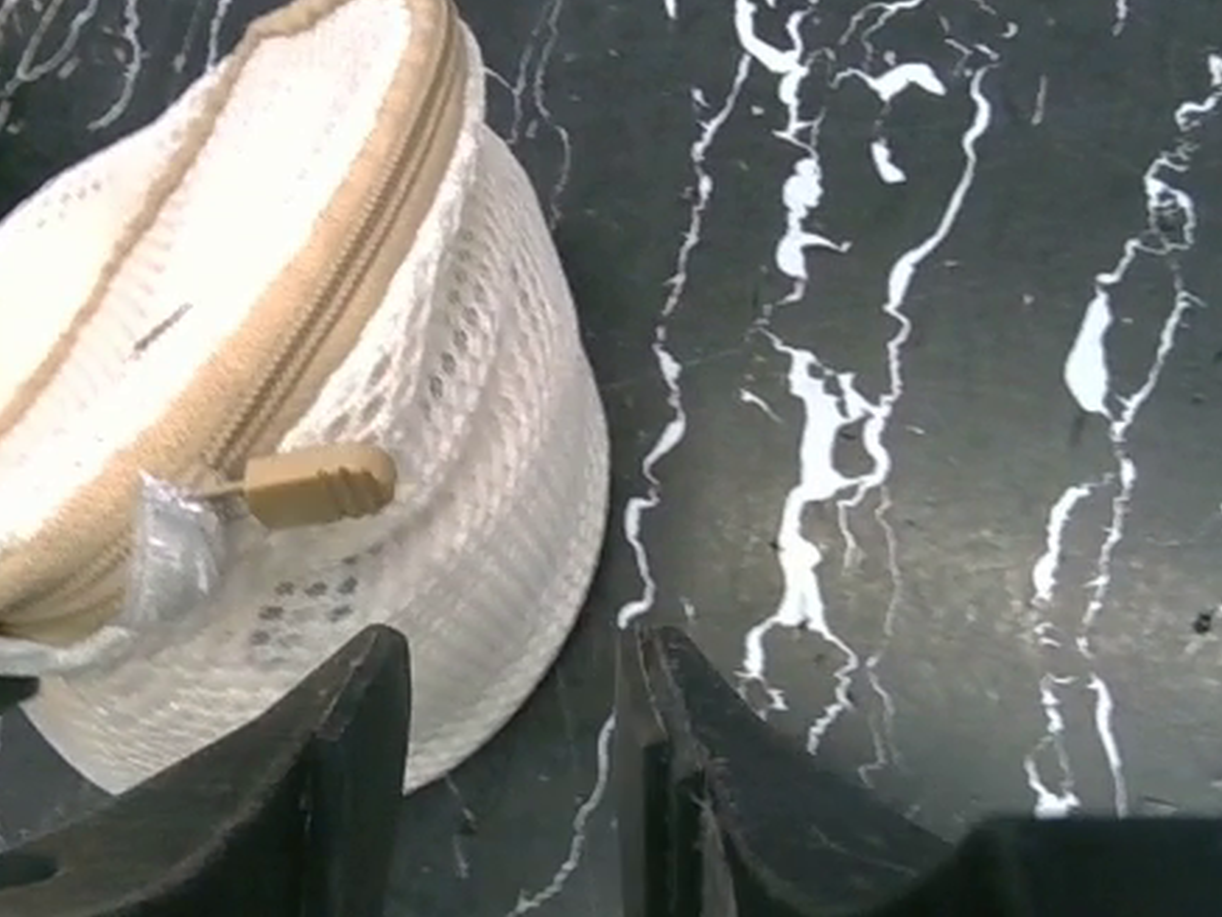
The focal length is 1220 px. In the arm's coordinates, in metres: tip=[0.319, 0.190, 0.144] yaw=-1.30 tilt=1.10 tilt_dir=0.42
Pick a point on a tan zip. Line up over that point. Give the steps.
Tan zip: at (51, 594)
Going straight down, the gripper lands at: (686, 694)
Gap right in the image ≈ -0.048 m
Gap up in the image ≈ 0.006 m
Image right, in the arm's axes = (cos(yaw), sin(yaw)) = (cos(-1.30), sin(-1.30)) = (0.267, -0.964)
Image up, in the arm's axes = (-sin(yaw), cos(yaw)) = (0.964, 0.267)
Move = gap right × image right + gap up × image up = -0.048 × (0.267, -0.964) + 0.006 × (0.964, 0.267) = (-0.007, 0.048) m
Goal = tip + move = (0.319, 0.190) + (-0.007, 0.048) = (0.312, 0.238) m
Distance to move = √((-0.007)² + 0.048²) = 0.049 m
Lined up to begin with (within 0.02 m)? 0.049 ≥ 0.02, so no
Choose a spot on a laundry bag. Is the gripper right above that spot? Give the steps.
Laundry bag: at (255, 387)
Going straight down, the gripper lands at: (686, 694)
Gap right in the image ≈ -0.023 m
Gap up in the image ≈ 0.029 m
Image right, in the arm's axes = (cos(yaw), sin(yaw)) = (cos(-1.30), sin(-1.30)) = (0.267, -0.964)
Image up, in the arm's axes = (-sin(yaw), cos(yaw)) = (0.964, 0.267)
Move = gap right × image right + gap up × image up = -0.023 × (0.267, -0.964) + 0.029 × (0.964, 0.267) = (0.022, 0.030) m
Goal = tip + move = (0.319, 0.190) + (0.022, 0.030) = (0.341, 0.220) m
Distance to move = √(0.022² + 0.030²) = 0.037 m
Lined up (within 0.02 m)? 0.037 ≥ 0.02, so no
